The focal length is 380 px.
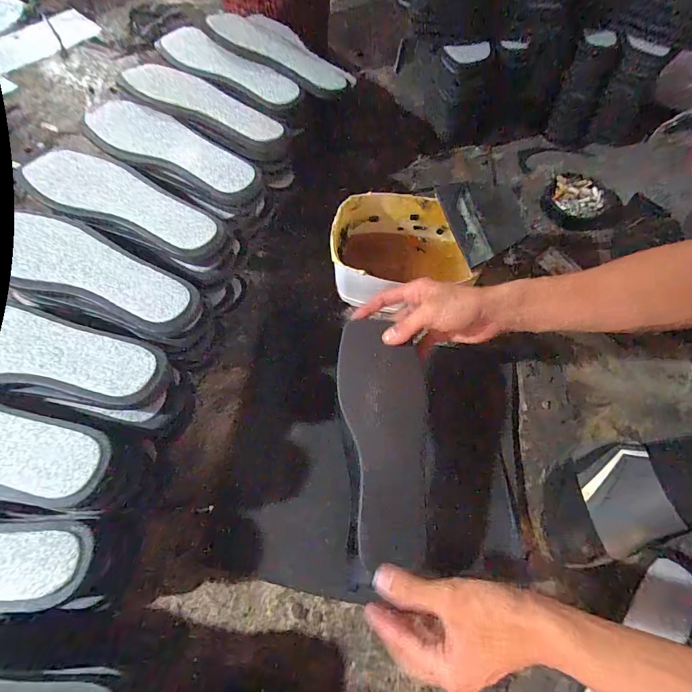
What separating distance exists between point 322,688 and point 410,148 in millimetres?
741

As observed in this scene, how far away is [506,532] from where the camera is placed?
0.445 m

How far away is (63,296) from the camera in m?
0.395

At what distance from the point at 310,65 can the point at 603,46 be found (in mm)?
468

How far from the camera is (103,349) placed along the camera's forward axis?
37.6 cm

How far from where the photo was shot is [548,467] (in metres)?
0.472

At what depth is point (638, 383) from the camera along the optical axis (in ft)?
1.668

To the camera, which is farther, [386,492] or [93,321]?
[386,492]

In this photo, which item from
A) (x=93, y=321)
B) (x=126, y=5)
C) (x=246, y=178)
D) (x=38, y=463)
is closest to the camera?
(x=38, y=463)

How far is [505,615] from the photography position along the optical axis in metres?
0.287

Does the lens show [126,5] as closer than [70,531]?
No

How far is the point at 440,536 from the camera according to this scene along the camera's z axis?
0.448m

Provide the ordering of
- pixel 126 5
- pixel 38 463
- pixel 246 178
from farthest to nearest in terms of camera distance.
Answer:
pixel 126 5 → pixel 246 178 → pixel 38 463

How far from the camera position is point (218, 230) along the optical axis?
0.439 metres

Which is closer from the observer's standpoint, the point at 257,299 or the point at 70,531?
the point at 70,531

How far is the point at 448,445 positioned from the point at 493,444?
58 mm

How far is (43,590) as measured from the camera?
0.329 metres

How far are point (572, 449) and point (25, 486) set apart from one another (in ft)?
1.877

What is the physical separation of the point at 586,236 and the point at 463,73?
327 mm

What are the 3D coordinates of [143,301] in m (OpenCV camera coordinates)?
(-0.203, -0.046, 0.389)

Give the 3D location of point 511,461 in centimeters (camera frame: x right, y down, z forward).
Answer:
(21.2, 14.4, 48.2)

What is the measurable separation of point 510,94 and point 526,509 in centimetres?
64.7

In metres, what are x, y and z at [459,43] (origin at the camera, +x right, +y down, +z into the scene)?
(0.155, -0.409, 0.483)
